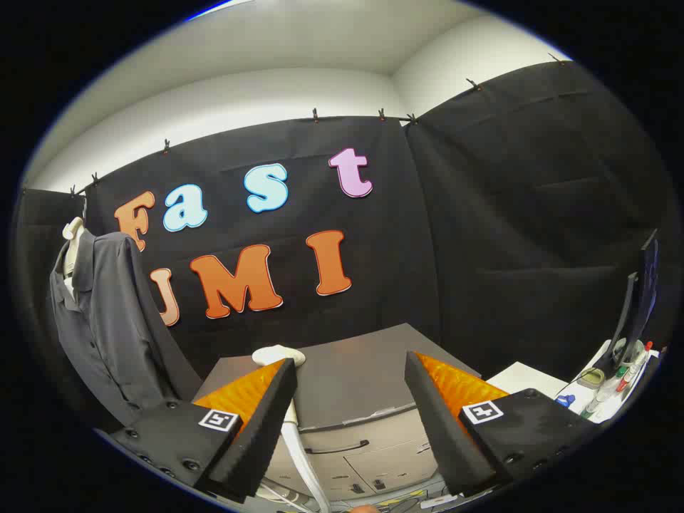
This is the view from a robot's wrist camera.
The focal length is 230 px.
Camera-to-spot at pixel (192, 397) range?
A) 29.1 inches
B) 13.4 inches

B) 13.4 inches

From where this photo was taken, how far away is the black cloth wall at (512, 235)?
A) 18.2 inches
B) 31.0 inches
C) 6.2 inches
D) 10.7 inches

B) 31.0 inches

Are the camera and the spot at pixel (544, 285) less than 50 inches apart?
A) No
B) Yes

B) Yes

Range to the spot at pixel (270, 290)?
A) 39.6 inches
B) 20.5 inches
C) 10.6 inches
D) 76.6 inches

A) 39.6 inches

